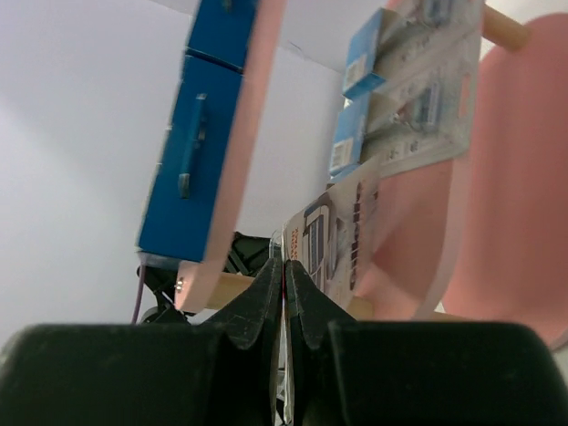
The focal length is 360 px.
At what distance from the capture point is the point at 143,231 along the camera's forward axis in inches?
6.84

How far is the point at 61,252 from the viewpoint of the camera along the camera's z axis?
767 millimetres

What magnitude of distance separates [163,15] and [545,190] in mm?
863

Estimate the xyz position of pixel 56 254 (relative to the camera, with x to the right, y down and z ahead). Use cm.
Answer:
(-48.7, 8.8, 76.5)

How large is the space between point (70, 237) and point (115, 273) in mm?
121

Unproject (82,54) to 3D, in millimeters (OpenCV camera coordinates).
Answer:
(-445, -350, 785)

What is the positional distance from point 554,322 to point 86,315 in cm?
83.2

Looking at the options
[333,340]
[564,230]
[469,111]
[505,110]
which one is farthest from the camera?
[505,110]

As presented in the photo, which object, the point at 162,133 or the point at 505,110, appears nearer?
the point at 505,110

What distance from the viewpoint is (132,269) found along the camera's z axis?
0.815 meters

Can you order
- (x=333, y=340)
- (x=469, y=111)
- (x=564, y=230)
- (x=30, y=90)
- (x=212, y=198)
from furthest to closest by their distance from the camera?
1. (x=30, y=90)
2. (x=564, y=230)
3. (x=469, y=111)
4. (x=212, y=198)
5. (x=333, y=340)

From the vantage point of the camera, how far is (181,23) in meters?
0.864

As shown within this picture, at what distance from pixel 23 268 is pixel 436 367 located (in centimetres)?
91.1

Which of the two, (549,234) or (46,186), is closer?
(549,234)

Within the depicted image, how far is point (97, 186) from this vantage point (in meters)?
0.793

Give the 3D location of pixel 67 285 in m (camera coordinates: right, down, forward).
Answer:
(-0.469, 0.156, 0.770)

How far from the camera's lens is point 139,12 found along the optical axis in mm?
829

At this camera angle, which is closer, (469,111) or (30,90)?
(469,111)

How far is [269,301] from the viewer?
95mm

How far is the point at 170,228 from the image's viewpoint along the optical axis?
178 mm

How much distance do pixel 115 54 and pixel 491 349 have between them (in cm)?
95.1

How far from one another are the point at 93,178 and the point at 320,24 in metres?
0.626

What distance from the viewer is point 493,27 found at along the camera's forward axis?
410 mm
